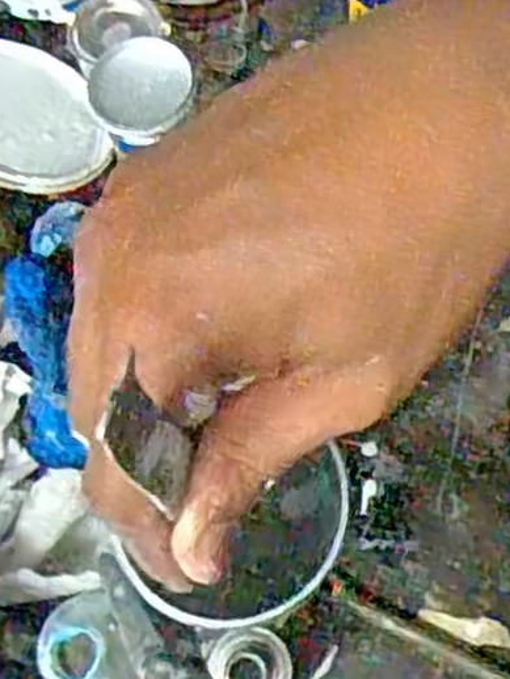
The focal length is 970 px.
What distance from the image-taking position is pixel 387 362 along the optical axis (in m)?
0.206

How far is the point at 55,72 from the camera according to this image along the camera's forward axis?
0.778m

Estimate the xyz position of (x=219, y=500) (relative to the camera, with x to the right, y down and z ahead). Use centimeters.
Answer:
(-0.8, 3.8, 23.3)

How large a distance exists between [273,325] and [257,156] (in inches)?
1.40

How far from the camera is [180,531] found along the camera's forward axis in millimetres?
232

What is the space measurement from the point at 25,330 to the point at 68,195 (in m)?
0.105

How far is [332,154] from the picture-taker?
0.194 m

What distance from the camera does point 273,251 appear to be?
7.64 inches

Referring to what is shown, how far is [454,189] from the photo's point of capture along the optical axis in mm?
192

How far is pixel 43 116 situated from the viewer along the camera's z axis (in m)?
0.748

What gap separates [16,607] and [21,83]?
391 mm

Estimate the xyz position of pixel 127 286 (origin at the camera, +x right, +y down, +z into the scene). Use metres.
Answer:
(-0.026, -0.011, 0.200)

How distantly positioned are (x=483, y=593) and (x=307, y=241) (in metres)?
0.579

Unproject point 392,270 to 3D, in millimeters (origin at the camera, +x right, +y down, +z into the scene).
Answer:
(28, -14, 194)

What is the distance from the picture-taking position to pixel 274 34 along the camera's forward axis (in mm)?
869

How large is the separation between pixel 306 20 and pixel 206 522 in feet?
2.386

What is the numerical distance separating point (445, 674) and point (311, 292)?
0.564m

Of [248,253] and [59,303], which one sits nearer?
[248,253]

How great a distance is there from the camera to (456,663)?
27.09 inches
